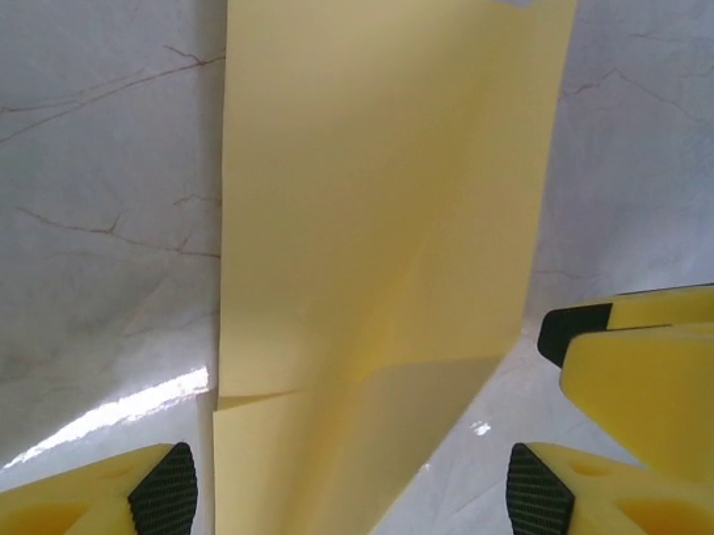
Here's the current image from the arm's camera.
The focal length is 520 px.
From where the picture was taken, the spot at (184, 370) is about 11.7 cm away.
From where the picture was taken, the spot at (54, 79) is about 9.2 cm away.
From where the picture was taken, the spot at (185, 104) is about 10.7 cm away.
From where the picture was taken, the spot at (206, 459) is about 12.4 cm away.
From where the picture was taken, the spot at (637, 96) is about 21.8 cm away.
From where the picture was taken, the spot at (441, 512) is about 18.8 cm away.
